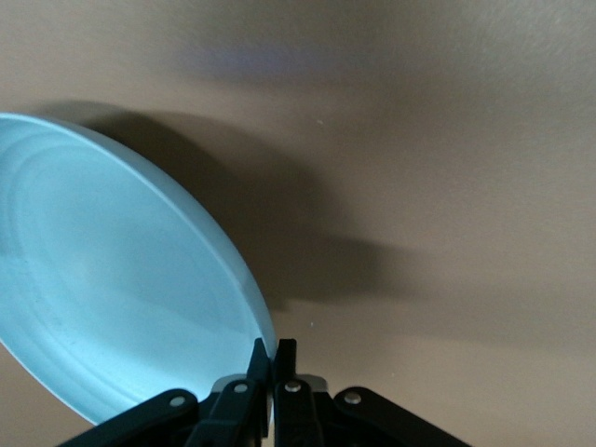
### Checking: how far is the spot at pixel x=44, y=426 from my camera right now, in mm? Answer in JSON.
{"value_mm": 358}

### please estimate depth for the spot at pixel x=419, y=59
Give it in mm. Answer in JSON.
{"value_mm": 125}

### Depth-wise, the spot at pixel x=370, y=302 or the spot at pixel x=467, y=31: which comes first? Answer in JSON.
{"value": "spot at pixel x=467, y=31"}

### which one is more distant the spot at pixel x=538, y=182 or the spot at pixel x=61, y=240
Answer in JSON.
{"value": "spot at pixel x=61, y=240"}

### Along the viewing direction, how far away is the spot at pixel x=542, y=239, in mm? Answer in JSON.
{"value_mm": 146}

